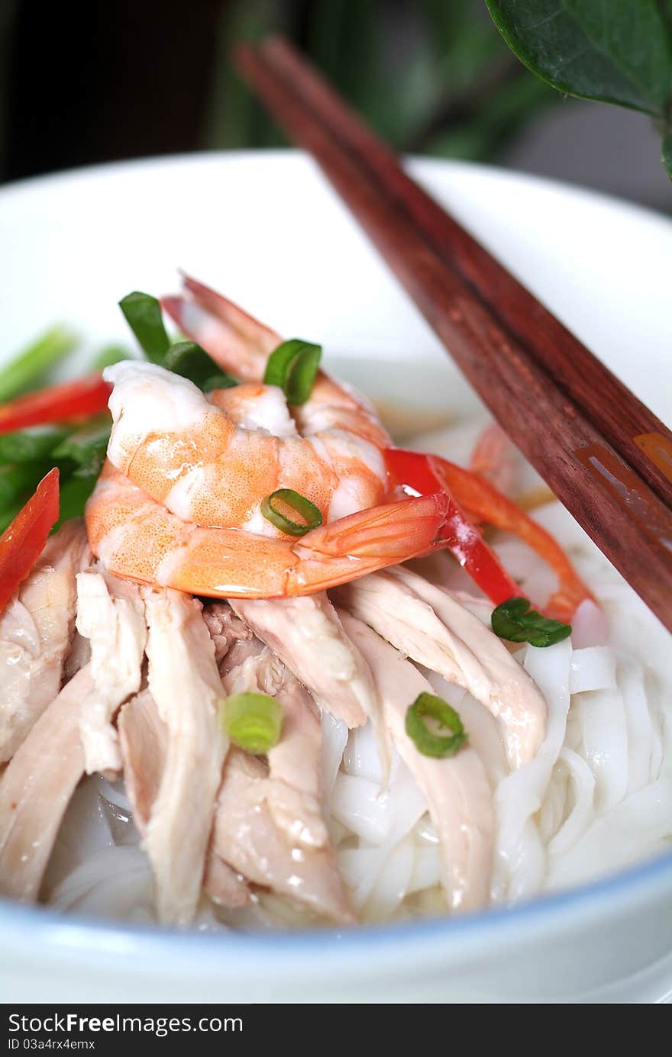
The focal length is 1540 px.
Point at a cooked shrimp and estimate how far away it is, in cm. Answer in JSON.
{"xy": [247, 555], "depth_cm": 24.9}
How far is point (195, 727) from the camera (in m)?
0.238
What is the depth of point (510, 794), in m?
0.248
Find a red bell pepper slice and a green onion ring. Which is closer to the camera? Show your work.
Red bell pepper slice: pixel (498, 517), depth ≈ 29.0 cm
Green onion ring: pixel (430, 738), depth ≈ 24.3 cm
Compare the depths: 24.3 < 29.0
Closer: green onion ring
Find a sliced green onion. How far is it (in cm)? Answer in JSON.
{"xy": [527, 623], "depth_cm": 26.6}
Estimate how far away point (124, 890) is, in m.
0.245
